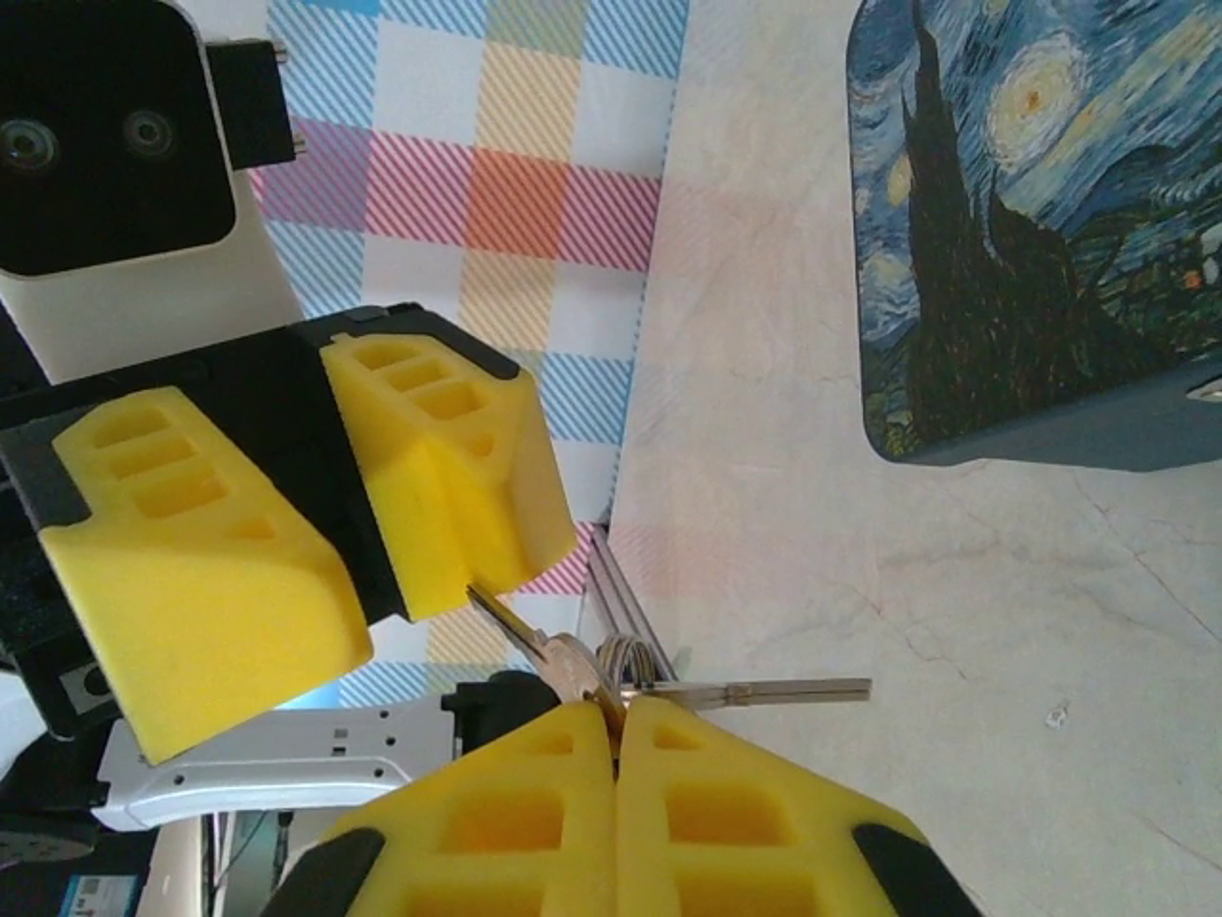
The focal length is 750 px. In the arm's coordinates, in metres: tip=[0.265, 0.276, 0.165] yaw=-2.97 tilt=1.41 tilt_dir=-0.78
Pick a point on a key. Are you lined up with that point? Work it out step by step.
Key: at (558, 665)
Going straight down, the gripper lands: right of the image
Offset right in the image ≈ -0.006 m
Offset up in the image ≈ 0.011 m
Image right, in the arm's axes = (cos(yaw), sin(yaw)) = (cos(-2.97), sin(-2.97)) = (-0.985, -0.171)
Image up, in the arm's axes = (-sin(yaw), cos(yaw)) = (0.171, -0.985)
Move = offset right * image right + offset up * image up = -0.006 * (-0.985, -0.171) + 0.011 * (0.171, -0.985) = (0.008, -0.010) m
New position = tip + move = (0.265, 0.276) + (0.008, -0.010) = (0.273, 0.266) m
Length of the move = sqrt(0.008^2 + (-0.010)^2) = 0.013 m
Lined up (within 0.02 m)? 0.013 < 0.02, so yes
